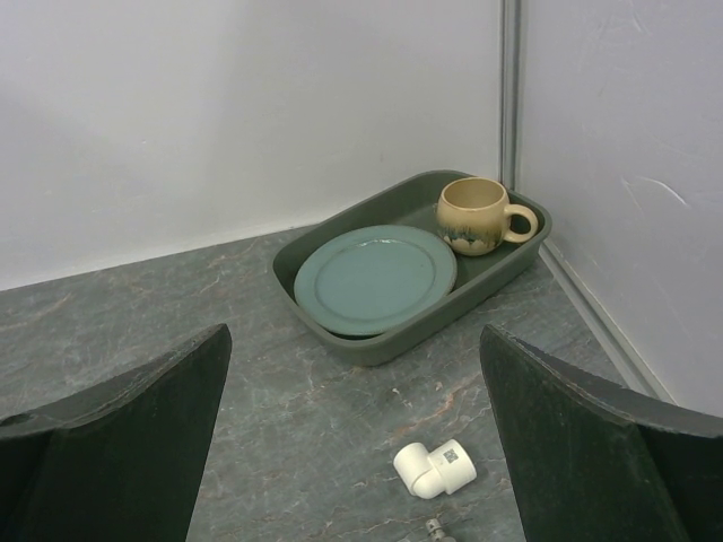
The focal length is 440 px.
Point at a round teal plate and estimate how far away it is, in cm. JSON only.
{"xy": [375, 276], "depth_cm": 60.7}
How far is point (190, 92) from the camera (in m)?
0.661
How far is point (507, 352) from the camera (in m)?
0.121
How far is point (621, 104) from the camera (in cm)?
44.4
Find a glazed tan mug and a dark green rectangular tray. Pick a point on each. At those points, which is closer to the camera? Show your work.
Glazed tan mug: pixel (476, 211), depth: about 56.6 cm
Dark green rectangular tray: pixel (408, 203), depth: about 72.3 cm
Comparison: 56.6 < 72.3
Closer to the camera: glazed tan mug
